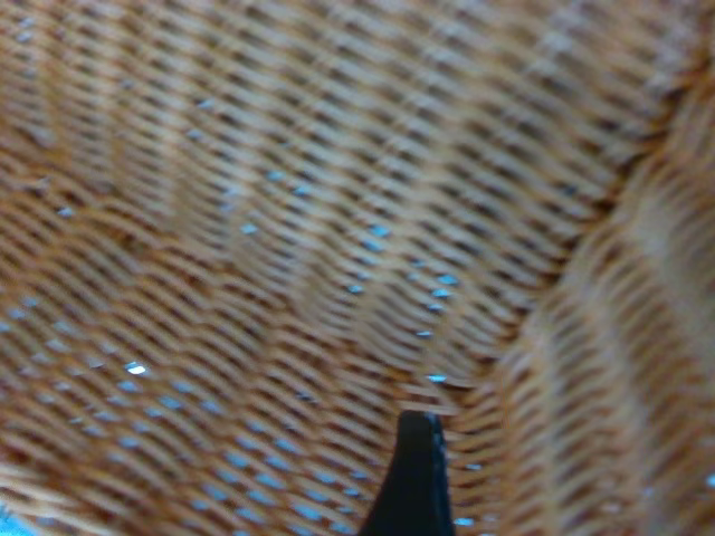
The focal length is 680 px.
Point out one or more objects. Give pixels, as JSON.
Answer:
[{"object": "orange weave", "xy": [279, 223]}]

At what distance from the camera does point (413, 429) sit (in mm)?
115
